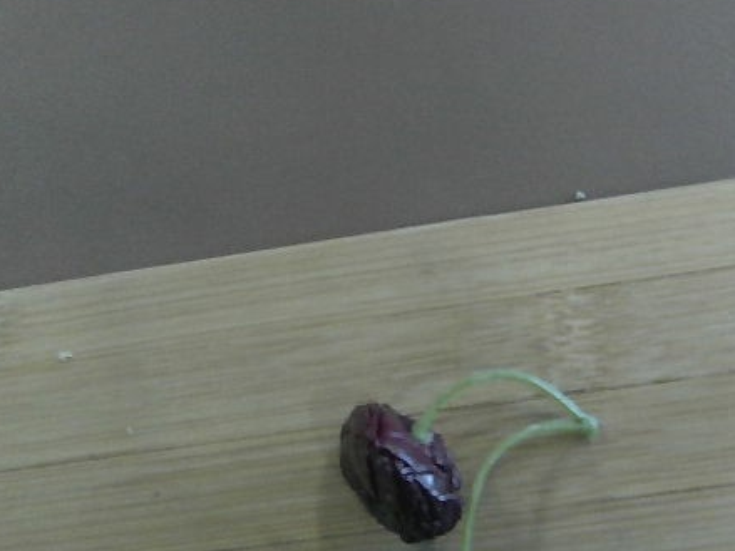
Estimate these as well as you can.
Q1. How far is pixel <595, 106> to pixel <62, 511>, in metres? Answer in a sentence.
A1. Measured point to point, pixel <595, 106> and pixel <62, 511> are 0.160 m apart.

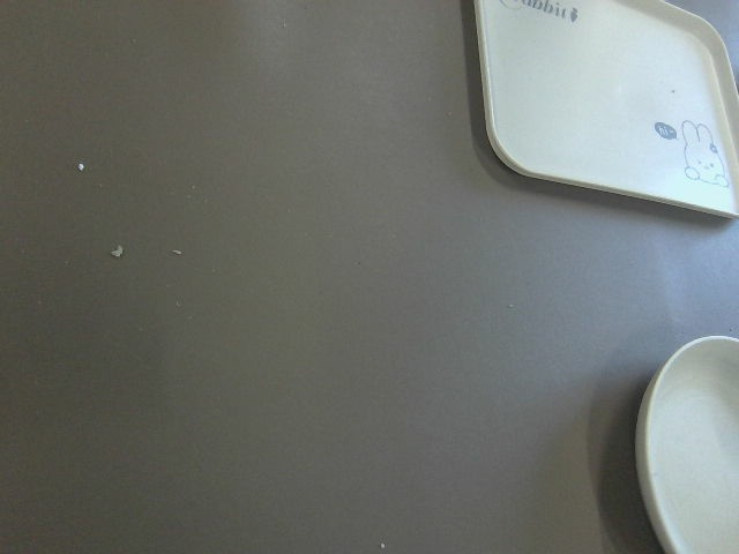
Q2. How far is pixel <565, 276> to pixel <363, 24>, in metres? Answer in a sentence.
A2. Measured point to point, pixel <565, 276> and pixel <363, 24> are 0.229 m apart.

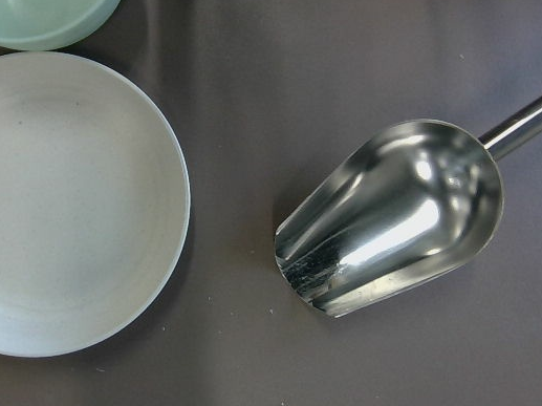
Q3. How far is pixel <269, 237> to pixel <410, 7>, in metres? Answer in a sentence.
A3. Measured point to point, pixel <269, 237> and pixel <410, 7> are 0.195 m apart.

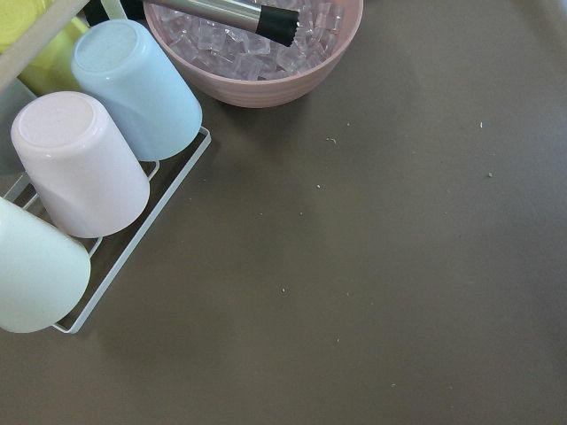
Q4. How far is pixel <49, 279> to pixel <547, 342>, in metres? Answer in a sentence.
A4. Measured point to point, pixel <49, 279> and pixel <547, 342> are 0.415 m apart.

